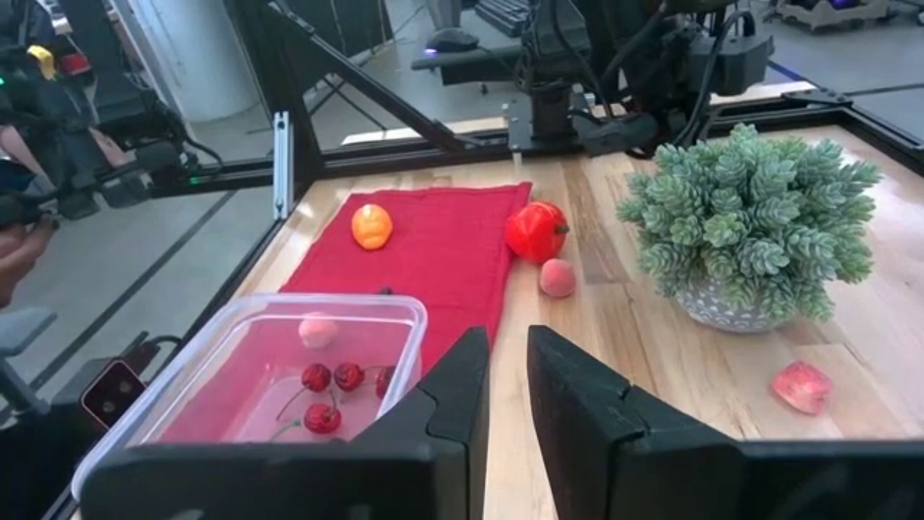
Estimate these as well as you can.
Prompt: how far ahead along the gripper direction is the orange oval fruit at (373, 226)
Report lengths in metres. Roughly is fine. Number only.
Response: 0.40

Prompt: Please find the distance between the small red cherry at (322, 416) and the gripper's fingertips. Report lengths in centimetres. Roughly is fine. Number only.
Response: 26

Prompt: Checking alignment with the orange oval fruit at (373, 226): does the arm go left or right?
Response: left

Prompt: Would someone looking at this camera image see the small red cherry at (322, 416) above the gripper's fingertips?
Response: no

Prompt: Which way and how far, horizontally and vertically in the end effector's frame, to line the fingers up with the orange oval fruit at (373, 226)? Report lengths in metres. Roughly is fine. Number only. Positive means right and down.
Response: [-0.11, 0.09]

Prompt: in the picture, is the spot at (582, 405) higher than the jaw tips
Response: no

